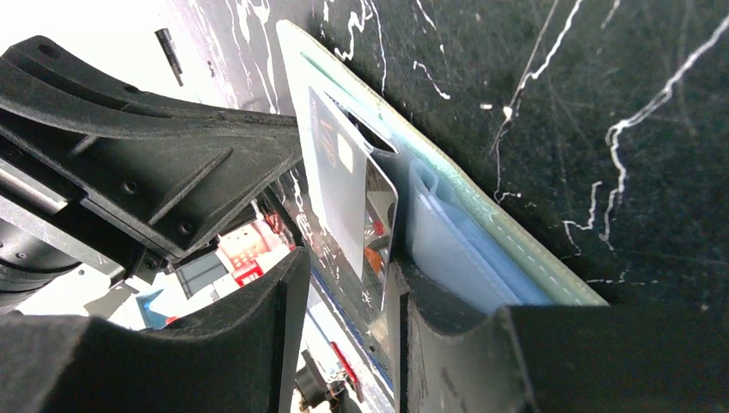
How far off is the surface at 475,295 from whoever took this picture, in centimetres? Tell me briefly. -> In this image, the depth of the surface at 475,295 is roughly 9.4 centimetres.
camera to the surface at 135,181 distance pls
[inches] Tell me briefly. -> The surface at 135,181 appears at a camera distance of 6.3 inches.
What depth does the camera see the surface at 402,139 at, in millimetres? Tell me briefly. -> The distance between the lens and the surface at 402,139 is 102 millimetres.
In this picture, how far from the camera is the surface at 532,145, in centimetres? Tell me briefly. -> The surface at 532,145 sits 7.1 centimetres from the camera.
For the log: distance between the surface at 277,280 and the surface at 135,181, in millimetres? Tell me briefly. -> The straight-line distance between the surface at 277,280 and the surface at 135,181 is 100 millimetres.
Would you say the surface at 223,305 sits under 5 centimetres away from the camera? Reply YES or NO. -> NO
